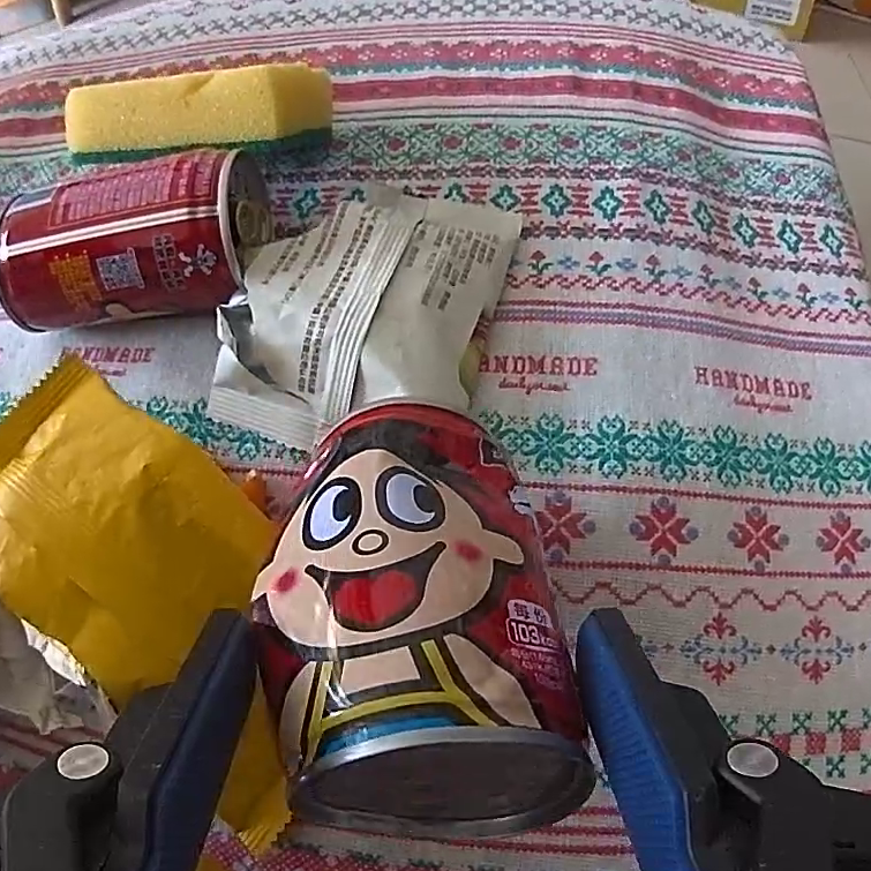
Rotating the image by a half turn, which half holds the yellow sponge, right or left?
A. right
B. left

A

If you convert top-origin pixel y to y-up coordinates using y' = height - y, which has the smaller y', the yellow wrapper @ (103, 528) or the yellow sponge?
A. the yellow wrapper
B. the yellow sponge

A

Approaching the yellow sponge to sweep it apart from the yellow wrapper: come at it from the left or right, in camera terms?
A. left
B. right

A

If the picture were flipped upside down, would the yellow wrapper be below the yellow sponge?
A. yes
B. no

B

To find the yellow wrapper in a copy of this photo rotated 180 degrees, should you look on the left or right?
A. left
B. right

B

